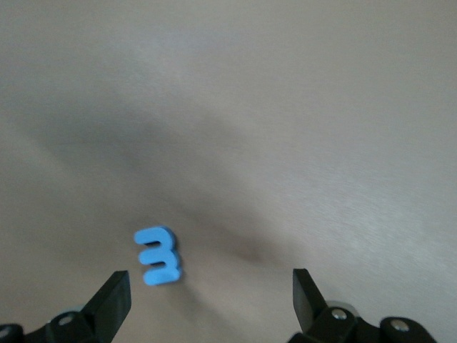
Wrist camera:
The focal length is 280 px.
Exceeds 60 mm in width: the single blue letter? (yes/no)
no
Before I go further, how long is the single blue letter? (Unit: millimetres) Answer in a sentence.
I'd put the single blue letter at 36 mm.
